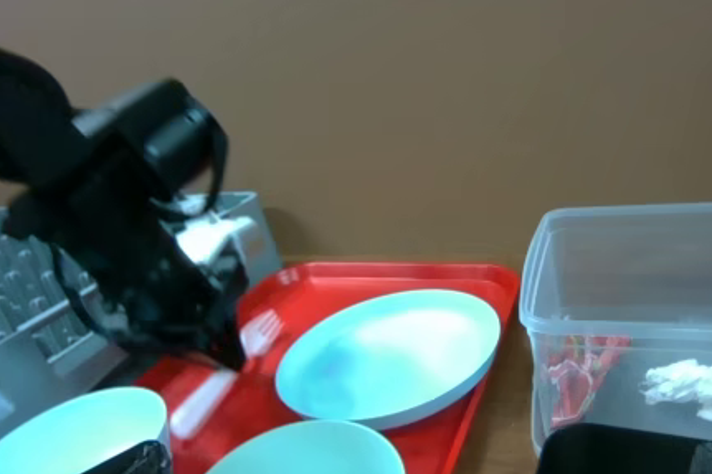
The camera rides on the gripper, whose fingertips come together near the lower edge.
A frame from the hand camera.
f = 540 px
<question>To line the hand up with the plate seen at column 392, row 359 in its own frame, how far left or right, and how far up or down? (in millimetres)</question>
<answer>left: 34 mm, down: 186 mm</answer>
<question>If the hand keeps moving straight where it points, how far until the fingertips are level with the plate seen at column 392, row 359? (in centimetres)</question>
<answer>31.4 cm</answer>
